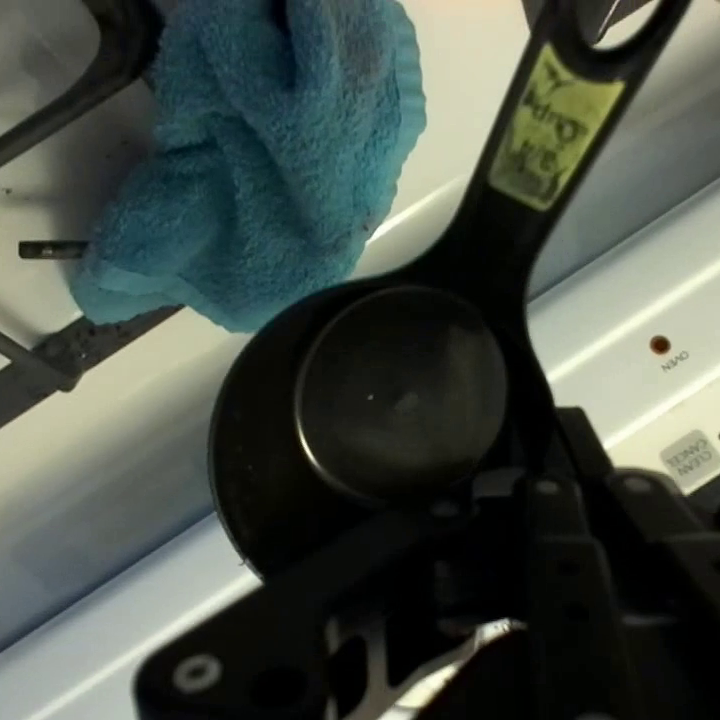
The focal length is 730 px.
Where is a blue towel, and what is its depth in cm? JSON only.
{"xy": [238, 223], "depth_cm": 26.6}
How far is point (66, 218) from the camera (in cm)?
33.4
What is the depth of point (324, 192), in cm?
24.5
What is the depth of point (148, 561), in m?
0.319
